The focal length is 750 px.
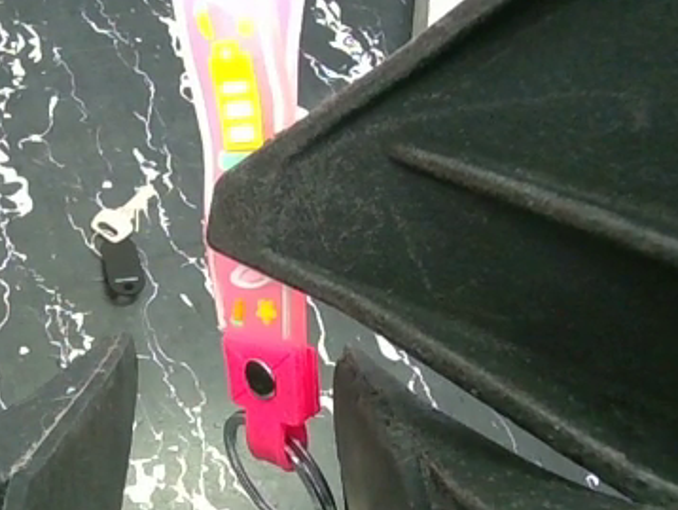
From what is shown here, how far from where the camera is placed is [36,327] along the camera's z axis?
415 millimetres

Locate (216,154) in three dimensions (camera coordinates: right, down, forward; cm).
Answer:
(-2.0, -1.7, 12.2)

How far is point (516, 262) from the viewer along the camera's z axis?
93mm

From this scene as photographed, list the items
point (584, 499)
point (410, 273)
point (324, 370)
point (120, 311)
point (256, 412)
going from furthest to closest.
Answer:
point (324, 370) → point (120, 311) → point (256, 412) → point (410, 273) → point (584, 499)

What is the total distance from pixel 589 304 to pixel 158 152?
1.467 feet

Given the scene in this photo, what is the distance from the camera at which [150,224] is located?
473 millimetres

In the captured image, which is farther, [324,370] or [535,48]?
[324,370]

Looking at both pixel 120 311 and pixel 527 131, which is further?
pixel 120 311

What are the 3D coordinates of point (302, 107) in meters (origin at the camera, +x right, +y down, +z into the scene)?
(-0.029, -0.112, 0.568)

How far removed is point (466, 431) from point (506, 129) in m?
0.039

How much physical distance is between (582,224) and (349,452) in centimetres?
6.0

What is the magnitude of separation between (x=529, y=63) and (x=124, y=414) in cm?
9.2

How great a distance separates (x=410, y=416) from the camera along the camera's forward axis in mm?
104

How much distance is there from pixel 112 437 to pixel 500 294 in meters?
0.069

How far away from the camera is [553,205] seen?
88 mm

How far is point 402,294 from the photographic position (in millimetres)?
102

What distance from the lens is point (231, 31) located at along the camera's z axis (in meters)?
0.115

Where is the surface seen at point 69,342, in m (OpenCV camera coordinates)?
(-0.157, 0.051, 0.417)

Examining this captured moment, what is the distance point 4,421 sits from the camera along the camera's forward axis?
0.312 feet

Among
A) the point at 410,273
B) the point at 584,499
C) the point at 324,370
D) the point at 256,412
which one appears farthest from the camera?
the point at 324,370

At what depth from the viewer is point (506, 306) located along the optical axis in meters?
0.095

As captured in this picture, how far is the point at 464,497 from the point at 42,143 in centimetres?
46.0

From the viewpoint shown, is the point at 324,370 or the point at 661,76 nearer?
the point at 661,76
